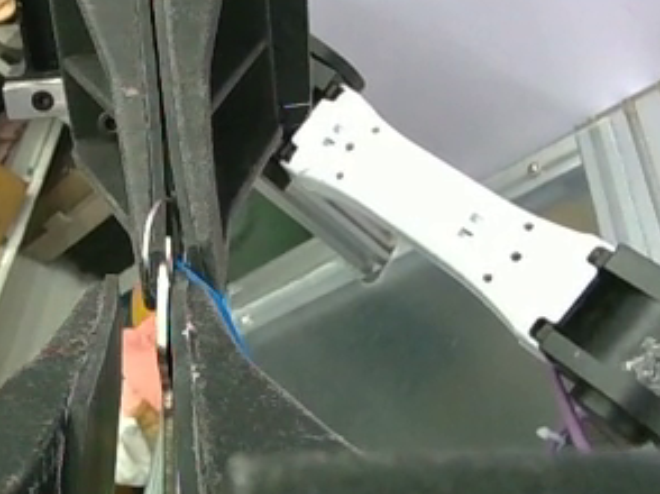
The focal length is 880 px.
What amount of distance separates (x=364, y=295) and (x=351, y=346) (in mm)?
54

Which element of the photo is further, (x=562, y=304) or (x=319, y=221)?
(x=319, y=221)

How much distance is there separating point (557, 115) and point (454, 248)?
0.31m

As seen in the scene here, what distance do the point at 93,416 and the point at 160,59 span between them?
0.09m

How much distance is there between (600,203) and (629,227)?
0.04 metres

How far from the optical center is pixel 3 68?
255.1 cm

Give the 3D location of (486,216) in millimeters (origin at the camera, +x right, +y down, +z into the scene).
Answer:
(82, -17, 492)

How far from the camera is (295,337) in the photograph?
0.87 m

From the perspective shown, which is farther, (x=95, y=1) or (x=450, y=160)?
(x=450, y=160)

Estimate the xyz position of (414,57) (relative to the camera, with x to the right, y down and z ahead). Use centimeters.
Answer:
(6.6, -15.2, 71.6)

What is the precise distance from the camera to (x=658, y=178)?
0.68 m

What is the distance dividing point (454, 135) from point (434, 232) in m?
0.29

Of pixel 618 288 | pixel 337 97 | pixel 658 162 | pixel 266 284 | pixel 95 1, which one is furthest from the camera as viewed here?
pixel 266 284

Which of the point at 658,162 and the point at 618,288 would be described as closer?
the point at 618,288

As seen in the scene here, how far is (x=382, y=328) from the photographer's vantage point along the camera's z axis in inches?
30.97

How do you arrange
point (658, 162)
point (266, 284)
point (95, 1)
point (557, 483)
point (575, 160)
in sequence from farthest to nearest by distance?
point (266, 284), point (575, 160), point (658, 162), point (95, 1), point (557, 483)

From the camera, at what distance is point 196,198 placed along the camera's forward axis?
156 mm

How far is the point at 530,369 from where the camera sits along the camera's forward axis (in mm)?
658

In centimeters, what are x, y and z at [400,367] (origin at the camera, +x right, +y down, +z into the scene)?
(5.5, 9.7, 74.7)

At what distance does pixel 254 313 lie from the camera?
93.4cm

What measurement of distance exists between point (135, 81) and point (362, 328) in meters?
0.65

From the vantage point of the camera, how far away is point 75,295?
9.506 feet

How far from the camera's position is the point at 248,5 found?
198 millimetres
